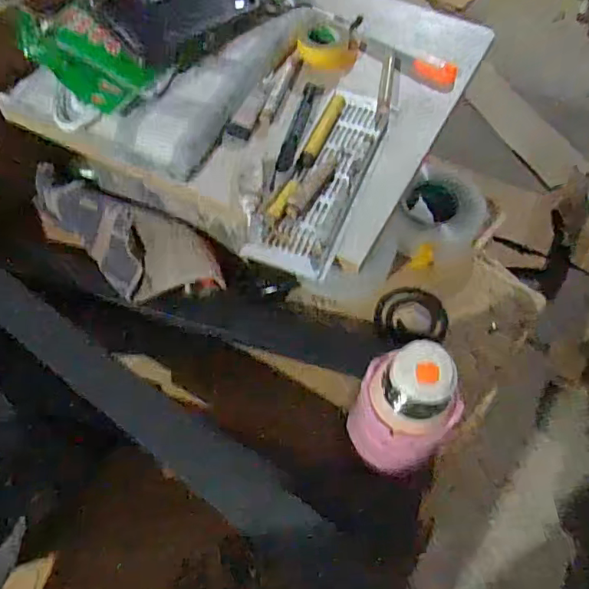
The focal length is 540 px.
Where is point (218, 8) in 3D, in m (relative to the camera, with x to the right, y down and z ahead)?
(-0.088, -0.331, 0.621)

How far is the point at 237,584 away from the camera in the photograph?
1.706 feet

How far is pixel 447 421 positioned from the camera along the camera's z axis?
0.48 metres

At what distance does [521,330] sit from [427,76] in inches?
13.08

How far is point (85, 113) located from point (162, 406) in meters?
0.32

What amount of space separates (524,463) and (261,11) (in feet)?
3.73

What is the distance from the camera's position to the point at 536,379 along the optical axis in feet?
4.34

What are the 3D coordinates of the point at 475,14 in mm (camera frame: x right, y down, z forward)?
(735, -1133, 2176)

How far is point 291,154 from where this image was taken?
535 millimetres

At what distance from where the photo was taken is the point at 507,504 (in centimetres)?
128.3

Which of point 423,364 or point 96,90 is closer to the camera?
point 423,364

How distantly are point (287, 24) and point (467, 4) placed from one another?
1.91 metres

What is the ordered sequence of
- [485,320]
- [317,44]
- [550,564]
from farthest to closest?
1. [550,564]
2. [485,320]
3. [317,44]

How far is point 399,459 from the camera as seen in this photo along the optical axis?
0.48 m

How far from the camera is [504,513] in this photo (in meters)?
1.28

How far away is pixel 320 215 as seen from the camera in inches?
19.69

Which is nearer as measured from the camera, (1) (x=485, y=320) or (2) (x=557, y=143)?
(1) (x=485, y=320)

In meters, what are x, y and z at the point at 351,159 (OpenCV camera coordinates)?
(0.057, -0.136, 0.540)

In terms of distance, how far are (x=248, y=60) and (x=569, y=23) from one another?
2.06m

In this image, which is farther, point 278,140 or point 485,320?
point 485,320

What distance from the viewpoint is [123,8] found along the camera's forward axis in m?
0.58

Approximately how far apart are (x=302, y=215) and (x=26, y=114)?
32.8 centimetres

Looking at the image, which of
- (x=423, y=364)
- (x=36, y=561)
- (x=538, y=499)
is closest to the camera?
(x=423, y=364)
